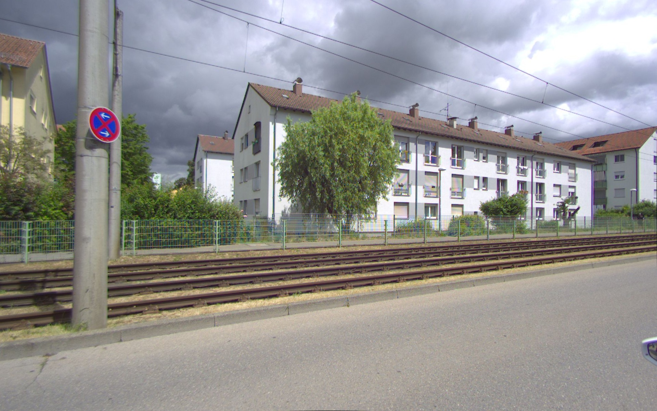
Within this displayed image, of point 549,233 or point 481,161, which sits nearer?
point 549,233

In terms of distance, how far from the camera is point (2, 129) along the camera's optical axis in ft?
46.4

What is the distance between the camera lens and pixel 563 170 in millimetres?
41673

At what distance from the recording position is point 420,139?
30173 mm

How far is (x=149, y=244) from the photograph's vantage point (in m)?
12.8

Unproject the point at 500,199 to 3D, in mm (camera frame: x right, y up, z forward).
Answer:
(15073, 731, 29956)

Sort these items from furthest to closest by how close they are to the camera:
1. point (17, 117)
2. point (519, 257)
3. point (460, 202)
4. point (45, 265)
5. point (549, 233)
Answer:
point (460, 202)
point (549, 233)
point (17, 117)
point (519, 257)
point (45, 265)

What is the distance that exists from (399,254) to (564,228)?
60.4 feet

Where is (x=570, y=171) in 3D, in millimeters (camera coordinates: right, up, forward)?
(30142, 4475, 42387)

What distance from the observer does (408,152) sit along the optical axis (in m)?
29.5

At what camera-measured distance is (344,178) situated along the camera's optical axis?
19.6 m

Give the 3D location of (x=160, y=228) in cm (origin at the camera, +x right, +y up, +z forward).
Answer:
(-648, -76, 1284)

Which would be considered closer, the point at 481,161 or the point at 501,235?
the point at 501,235

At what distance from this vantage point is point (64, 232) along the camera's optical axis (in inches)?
451

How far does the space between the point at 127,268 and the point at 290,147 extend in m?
11.3

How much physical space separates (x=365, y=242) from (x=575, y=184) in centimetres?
4110

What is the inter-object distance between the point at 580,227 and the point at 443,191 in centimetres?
1073

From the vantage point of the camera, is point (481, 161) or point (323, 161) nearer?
point (323, 161)

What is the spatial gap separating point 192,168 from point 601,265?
70379 millimetres

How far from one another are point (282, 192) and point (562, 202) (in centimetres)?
3023

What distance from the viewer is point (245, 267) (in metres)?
9.26

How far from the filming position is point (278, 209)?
23.7 m

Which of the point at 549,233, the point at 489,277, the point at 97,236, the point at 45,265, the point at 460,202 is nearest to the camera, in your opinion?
the point at 489,277
